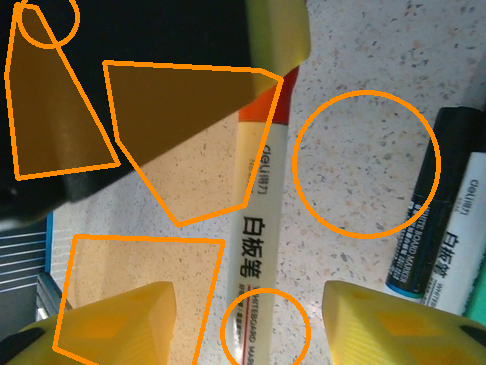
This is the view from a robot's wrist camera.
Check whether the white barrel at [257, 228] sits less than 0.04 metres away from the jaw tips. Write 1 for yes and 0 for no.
1
